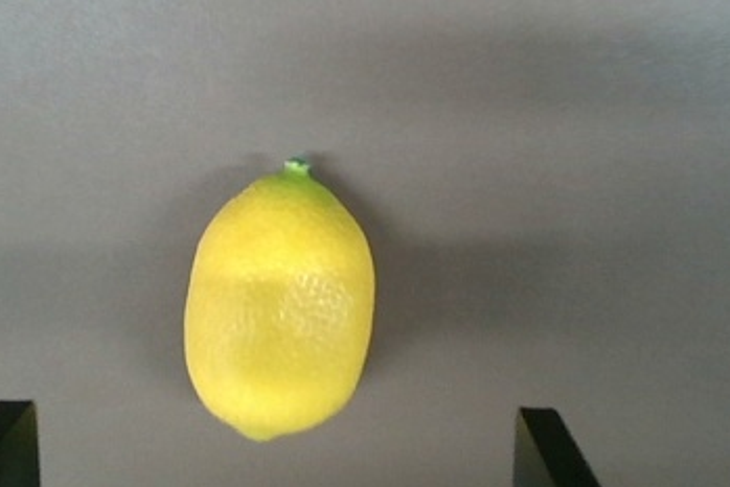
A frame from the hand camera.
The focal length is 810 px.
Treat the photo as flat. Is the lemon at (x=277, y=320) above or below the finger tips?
Above.
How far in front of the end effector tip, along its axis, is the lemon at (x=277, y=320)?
0.083 metres.
